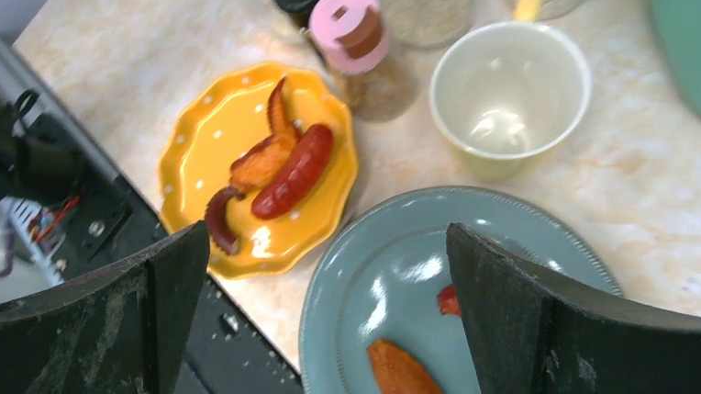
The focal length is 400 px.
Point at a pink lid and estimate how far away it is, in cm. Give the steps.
Pixel: (349, 33)
Edges: (316, 41), (381, 19)
Span in pixels = sqrt((381 - 316)^2 + (41 - 19)^2) = 69 px
True span ≈ 4.3 cm
Depth = focal length * true span / span in pixels = 400 * 4.3 / 69 = 24.9 cm
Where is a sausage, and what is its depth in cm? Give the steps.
Pixel: (292, 185)
Edges: (263, 219), (330, 131)
Span in pixels = sqrt((330 - 263)^2 + (219 - 131)^2) = 111 px
True span ≈ 8.9 cm
Depth = focal length * true span / span in pixels = 400 * 8.9 / 111 = 32.1 cm
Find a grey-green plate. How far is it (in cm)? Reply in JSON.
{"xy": [381, 276], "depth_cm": 30.1}
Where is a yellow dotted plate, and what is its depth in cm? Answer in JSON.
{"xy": [221, 127], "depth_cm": 38.3}
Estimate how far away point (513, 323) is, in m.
0.095
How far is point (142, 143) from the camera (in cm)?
42.3
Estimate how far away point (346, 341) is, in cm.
29.6
